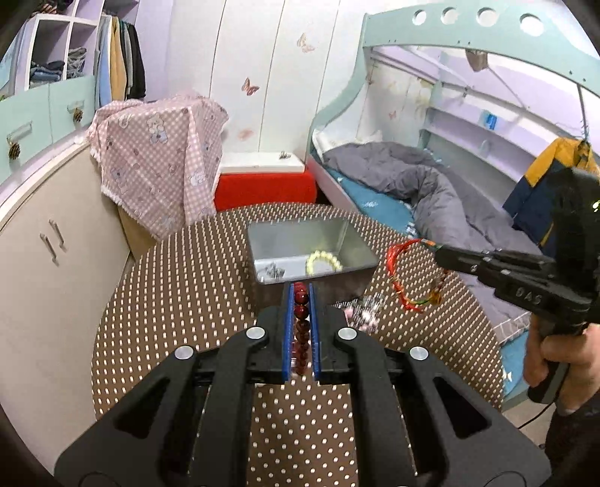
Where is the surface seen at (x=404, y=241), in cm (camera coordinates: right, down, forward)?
(19.9, 1.9, 41.5)

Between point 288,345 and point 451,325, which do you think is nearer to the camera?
point 288,345

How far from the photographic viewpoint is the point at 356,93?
1511mm

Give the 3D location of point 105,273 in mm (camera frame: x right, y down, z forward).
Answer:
(-872, 186, 743)

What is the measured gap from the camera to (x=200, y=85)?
1.203 m

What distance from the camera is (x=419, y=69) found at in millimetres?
1444

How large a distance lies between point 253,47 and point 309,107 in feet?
2.017

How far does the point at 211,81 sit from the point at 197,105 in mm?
594

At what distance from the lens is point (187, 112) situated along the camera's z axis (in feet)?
2.393

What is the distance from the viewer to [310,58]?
129.2cm

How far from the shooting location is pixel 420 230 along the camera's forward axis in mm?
937

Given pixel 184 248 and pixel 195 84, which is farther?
pixel 195 84

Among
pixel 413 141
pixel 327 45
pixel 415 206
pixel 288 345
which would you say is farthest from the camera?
pixel 413 141

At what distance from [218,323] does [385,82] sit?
6.546 ft

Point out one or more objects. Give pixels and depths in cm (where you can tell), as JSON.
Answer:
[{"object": "red bench", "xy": [263, 187], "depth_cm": 144.6}, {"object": "pale bead bracelet", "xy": [326, 258]}, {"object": "round dotted table", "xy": [188, 300], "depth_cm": 24.7}, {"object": "dark red bead bracelet", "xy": [301, 322]}, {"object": "cabinet", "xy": [38, 281]}, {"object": "bed", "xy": [413, 187], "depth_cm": 112.2}]

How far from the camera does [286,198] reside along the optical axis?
60.85 inches

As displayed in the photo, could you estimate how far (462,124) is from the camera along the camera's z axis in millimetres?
1413

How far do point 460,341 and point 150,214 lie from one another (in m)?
1.144
